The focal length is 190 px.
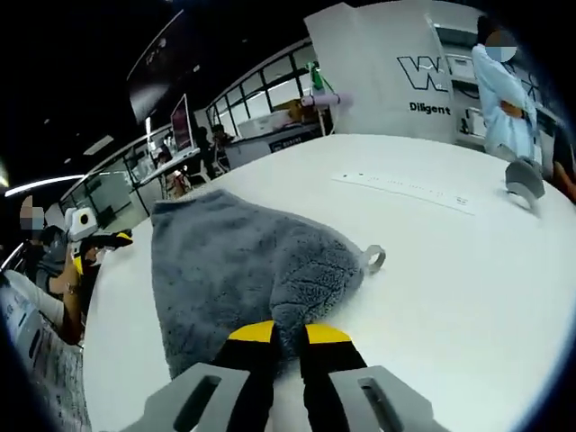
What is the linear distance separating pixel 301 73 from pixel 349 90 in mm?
1477

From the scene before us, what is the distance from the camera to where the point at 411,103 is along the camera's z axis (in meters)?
1.52

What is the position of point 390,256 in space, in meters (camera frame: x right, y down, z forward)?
(0.103, 0.025, 0.174)

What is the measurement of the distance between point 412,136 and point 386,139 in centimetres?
175.0

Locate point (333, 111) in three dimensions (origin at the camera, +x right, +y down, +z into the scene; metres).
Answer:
(0.582, -1.596, 2.094)

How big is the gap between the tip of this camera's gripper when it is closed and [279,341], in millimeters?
39

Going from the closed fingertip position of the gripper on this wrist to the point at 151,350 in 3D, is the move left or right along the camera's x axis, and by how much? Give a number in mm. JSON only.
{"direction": "left", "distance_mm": 156}

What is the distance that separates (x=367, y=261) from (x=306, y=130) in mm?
2418

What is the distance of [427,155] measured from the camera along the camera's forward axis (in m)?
0.41

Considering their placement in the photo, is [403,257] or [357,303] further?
[403,257]

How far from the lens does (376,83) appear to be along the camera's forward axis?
5.222ft

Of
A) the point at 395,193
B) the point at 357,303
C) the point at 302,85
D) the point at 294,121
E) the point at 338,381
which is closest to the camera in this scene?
the point at 338,381

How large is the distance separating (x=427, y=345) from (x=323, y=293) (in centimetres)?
9.2

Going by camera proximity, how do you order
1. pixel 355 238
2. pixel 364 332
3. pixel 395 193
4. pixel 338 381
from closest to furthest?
pixel 338 381
pixel 364 332
pixel 355 238
pixel 395 193

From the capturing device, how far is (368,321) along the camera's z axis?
4.97 inches

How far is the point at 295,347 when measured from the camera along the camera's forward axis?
0.09 metres

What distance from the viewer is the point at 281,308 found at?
0.11 m

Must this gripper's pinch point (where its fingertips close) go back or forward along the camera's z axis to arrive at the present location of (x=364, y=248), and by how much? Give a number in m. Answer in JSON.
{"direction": "forward", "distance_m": 0.065}

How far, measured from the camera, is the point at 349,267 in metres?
0.13

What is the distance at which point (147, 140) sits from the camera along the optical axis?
159.94 inches

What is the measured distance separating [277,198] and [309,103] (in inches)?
75.38

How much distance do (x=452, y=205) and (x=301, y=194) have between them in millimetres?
264

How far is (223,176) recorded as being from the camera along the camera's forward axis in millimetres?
645

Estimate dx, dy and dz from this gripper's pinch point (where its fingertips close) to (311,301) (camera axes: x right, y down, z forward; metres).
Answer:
(0.003, -0.012, -0.015)

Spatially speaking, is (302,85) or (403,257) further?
(302,85)

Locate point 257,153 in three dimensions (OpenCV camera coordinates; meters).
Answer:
(-0.374, -0.931, 2.098)

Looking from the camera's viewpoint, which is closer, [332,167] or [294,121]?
[332,167]
